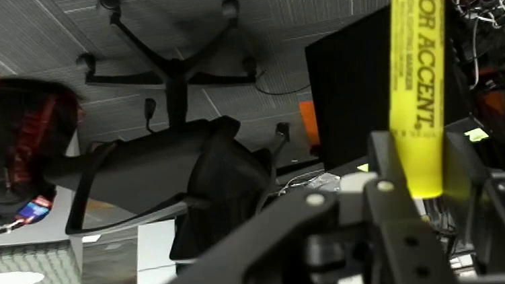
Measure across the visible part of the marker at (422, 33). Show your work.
True size ≈ 1.8 cm
Edge pixels: (390, 33), (444, 33)
Size in pixels = 444 − 390 = 54 px
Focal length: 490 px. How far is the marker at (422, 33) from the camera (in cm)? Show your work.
Depth = focal length × true size / size in pixels = 490 × 1.8 / 54 = 16.3 cm
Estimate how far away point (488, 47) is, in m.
2.116
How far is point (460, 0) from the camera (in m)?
1.809
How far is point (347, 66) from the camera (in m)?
1.799
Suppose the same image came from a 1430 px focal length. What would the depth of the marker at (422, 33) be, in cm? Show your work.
Depth = focal length × true size / size in pixels = 1430 × 1.8 / 54 = 47.7 cm
